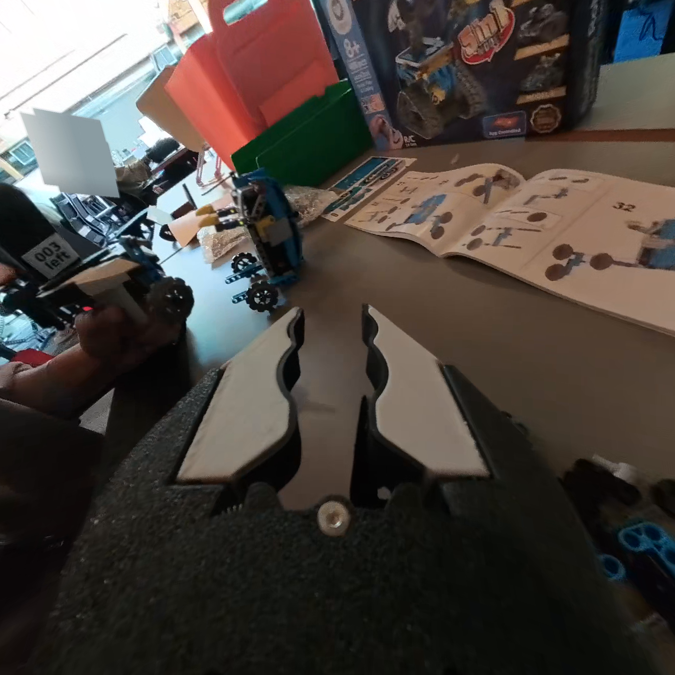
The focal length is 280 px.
How far is the spot at (103, 332) from me, looking through this camera?
1) 0.527 meters
2) 0.295 meters
3) 0.092 meters
4) 0.165 meters
2
am i right that the kit box near (475, 65) is further from camera than the spot at (12, 536)
1) Yes
2) No
1
how far is the black wheel near (171, 297) from the open booklet near (511, 226) in real life
1) 0.146 meters
2) 0.072 meters
3) 0.036 meters
4) 0.295 meters
4
Give the 3D distance separating the table near (438, 328) and the kit box near (475, 65).
1) 0.657 meters
2) 0.331 meters
3) 0.167 meters
4) 1.301 meters
2
